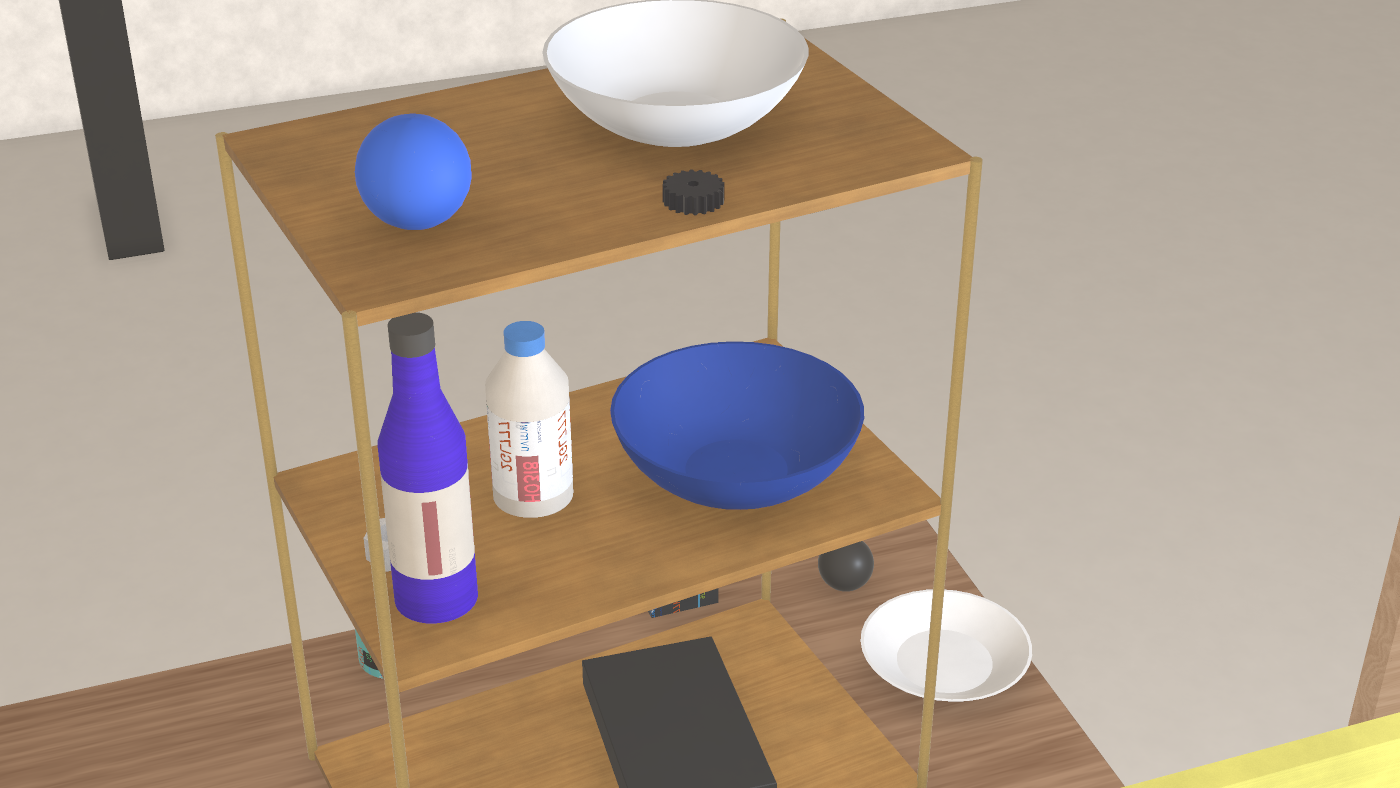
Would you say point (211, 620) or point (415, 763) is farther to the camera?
point (211, 620)

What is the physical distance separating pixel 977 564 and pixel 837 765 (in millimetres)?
1730

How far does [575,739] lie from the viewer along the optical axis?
1.71 meters

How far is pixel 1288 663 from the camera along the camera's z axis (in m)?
3.16

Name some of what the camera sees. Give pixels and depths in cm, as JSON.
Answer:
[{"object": "gear", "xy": [693, 192], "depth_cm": 127.7}, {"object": "bowl", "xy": [675, 68], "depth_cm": 144.0}]

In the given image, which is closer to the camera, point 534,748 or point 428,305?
point 428,305

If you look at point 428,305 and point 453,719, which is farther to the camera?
point 453,719

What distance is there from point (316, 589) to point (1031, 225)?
6.260 feet

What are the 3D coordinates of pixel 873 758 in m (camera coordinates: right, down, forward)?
(0.150, 0.316, 1.691)

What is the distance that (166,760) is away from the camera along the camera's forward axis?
170.3 centimetres

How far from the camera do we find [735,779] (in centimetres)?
162.8

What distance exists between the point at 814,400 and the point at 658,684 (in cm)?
32.5

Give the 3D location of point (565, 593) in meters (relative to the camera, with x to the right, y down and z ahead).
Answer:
(-0.098, 0.145, 1.415)

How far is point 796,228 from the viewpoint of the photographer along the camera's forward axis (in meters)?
4.39

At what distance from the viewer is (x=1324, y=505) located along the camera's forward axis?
3519mm

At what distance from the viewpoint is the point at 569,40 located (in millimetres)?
1404

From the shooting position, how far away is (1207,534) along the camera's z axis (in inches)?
135.70

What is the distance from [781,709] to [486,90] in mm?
633
